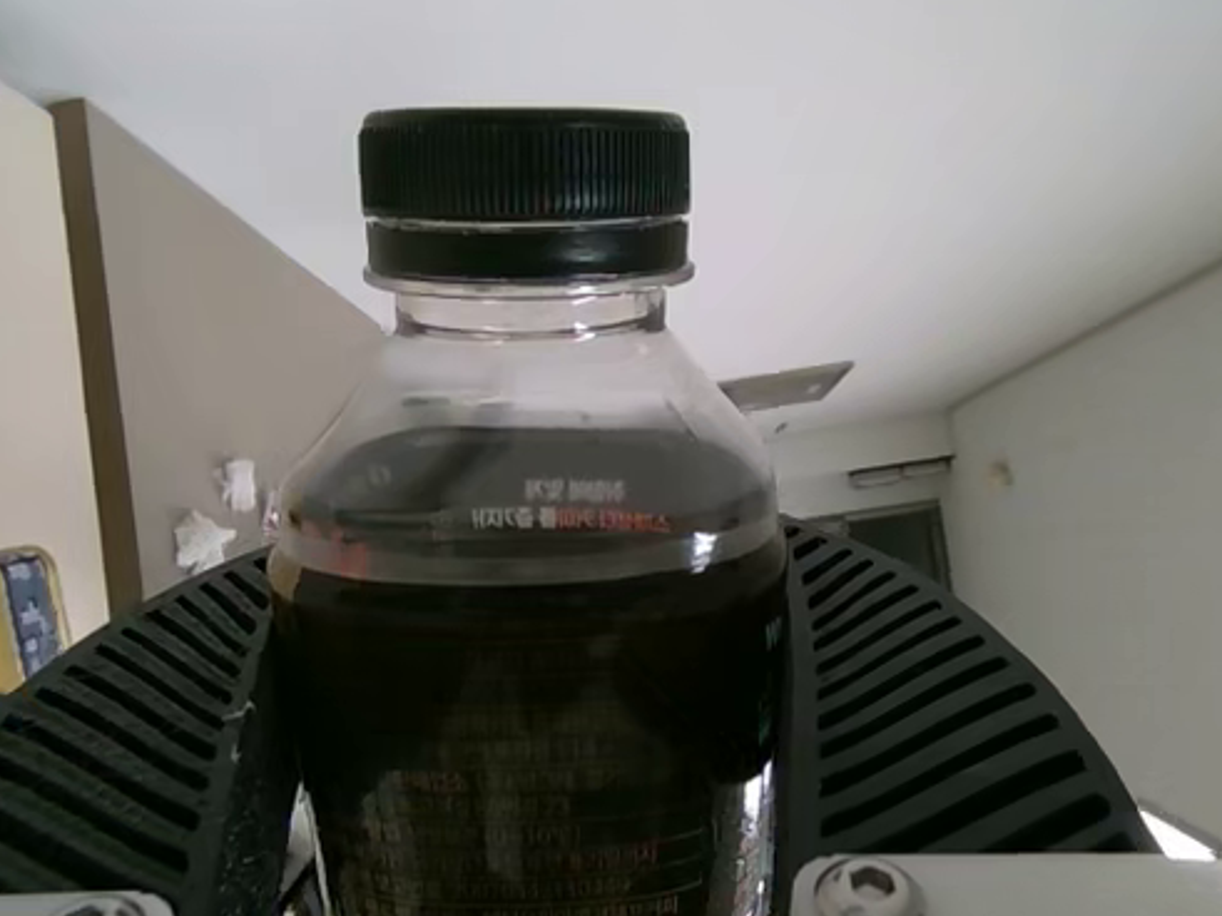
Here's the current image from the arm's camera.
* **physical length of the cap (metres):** 0.03
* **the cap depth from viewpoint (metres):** 0.10
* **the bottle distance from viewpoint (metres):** 0.10
